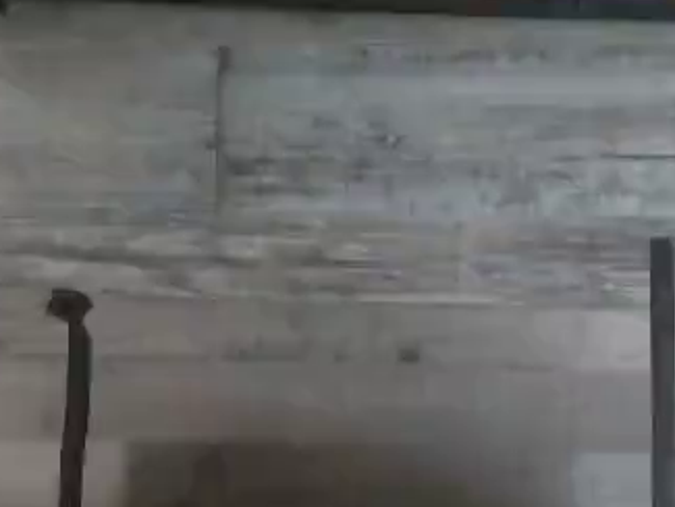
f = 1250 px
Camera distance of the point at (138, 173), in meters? 1.003 m
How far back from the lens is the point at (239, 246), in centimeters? 99.8 cm
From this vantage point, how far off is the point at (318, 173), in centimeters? 100.5 cm
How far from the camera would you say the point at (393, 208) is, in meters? 1.003 m
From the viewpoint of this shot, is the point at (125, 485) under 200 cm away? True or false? true
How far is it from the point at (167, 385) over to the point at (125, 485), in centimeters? 8.6 cm
